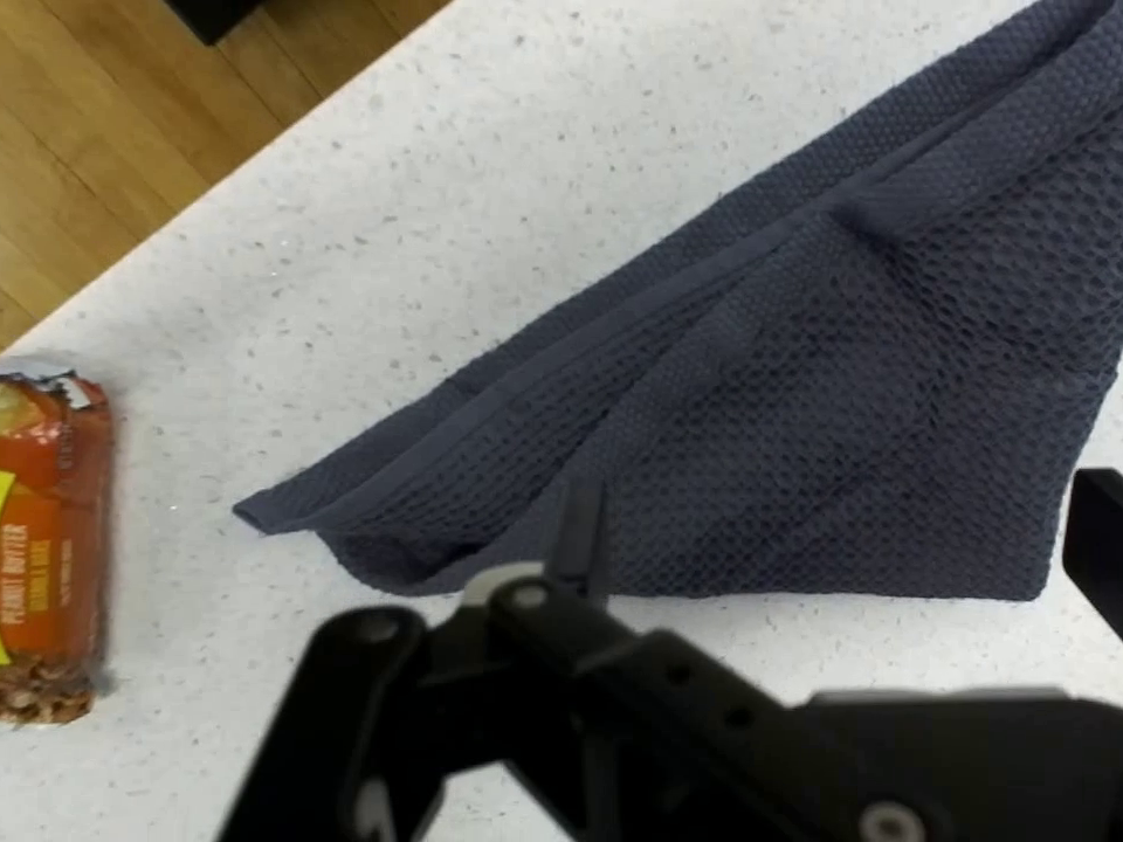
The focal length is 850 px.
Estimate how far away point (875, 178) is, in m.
0.25
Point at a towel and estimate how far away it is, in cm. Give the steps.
Location: (811, 444)
Opposite edges: (704, 210), (950, 597)
Size in pixels = sqrt((950 - 704)^2 + (597 - 210)^2) = 459 px
Real size: about 15.6 cm
Distance = focal length * real size / size in pixels = 850 * 15.6 / 459 = 28.9 cm
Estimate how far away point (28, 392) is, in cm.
23.5
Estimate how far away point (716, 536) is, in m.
0.29
